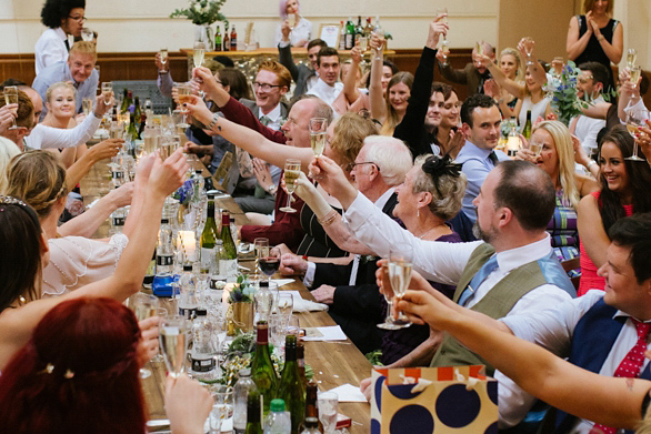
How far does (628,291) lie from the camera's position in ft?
9.40

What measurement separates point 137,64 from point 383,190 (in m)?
8.43

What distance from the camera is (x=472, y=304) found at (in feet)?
11.0

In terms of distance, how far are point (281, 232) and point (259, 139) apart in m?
0.46

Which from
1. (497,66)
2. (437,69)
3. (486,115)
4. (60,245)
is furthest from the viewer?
(437,69)

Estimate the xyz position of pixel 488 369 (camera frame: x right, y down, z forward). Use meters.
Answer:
(0.45, 0.42, 3.00)

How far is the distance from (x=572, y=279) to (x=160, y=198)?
246cm

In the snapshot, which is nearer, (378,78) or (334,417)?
(334,417)

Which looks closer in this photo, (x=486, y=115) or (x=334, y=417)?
(x=334, y=417)

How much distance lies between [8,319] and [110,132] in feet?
12.8

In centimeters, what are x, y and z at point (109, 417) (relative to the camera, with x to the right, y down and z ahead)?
(-37, 35, 186)

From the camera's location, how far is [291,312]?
3419 millimetres

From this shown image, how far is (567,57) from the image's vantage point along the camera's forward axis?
36.7 ft

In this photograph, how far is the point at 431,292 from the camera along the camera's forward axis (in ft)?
9.21

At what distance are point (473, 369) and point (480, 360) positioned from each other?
0.78 metres

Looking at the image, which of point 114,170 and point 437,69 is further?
point 437,69

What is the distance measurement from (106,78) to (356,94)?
5625mm

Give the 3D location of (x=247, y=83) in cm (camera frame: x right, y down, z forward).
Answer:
(-55, -94, 761)

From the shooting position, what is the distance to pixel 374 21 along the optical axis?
12.5 metres

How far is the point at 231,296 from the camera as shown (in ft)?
11.4

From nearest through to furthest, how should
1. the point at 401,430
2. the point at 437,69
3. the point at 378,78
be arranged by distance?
the point at 401,430 < the point at 378,78 < the point at 437,69

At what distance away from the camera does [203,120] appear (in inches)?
181

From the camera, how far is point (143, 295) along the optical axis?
3461 millimetres
